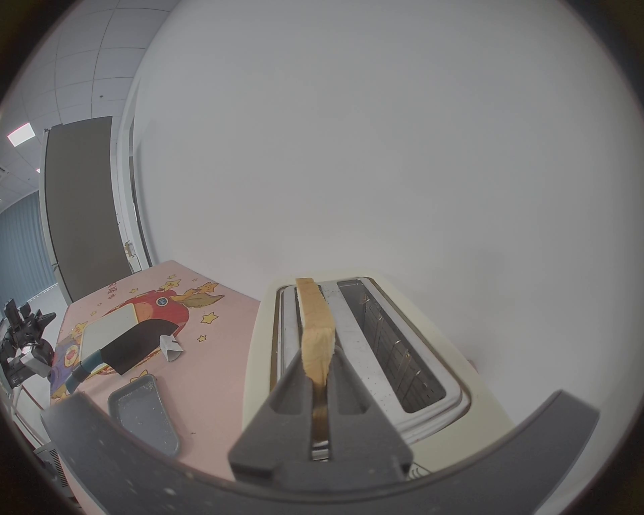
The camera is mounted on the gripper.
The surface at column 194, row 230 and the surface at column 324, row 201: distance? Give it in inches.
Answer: It's about 19.1 inches.
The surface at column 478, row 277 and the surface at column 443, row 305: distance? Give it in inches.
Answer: It's about 2.4 inches.
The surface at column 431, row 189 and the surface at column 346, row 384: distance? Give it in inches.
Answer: It's about 8.3 inches.
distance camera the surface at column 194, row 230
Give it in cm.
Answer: Depth: 48.8 centimetres.
